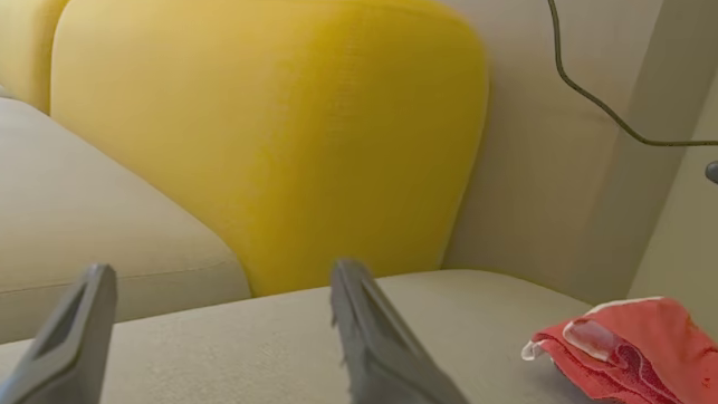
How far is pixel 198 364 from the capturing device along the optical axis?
0.353 m

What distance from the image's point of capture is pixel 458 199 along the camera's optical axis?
777 mm

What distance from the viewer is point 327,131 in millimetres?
634

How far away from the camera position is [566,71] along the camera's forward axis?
711 mm

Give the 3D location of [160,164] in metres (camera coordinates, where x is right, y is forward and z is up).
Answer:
(-0.310, 0.828, 0.060)

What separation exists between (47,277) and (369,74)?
415 mm

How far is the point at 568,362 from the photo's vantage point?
41.8cm

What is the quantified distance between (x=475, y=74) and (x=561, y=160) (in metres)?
0.142

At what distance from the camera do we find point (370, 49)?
621mm

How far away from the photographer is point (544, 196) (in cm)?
73.7

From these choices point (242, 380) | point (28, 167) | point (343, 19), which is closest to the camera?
point (242, 380)

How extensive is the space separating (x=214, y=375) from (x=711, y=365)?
319mm

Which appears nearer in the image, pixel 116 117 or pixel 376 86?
pixel 376 86

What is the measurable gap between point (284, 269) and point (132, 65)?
0.496m

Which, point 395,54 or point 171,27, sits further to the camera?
point 171,27

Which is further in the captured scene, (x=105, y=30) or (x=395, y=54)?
(x=105, y=30)

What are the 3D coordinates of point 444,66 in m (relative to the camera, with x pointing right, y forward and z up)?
(0.095, 0.677, 0.158)

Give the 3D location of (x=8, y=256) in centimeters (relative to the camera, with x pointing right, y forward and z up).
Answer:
(-36.2, 51.0, -5.8)

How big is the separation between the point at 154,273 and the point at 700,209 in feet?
2.177

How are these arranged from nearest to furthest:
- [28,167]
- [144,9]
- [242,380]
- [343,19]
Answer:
[242,380] < [343,19] < [28,167] < [144,9]

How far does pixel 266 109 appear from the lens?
66.3 cm

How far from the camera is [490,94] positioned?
2.528ft

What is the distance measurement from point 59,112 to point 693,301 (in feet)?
3.925
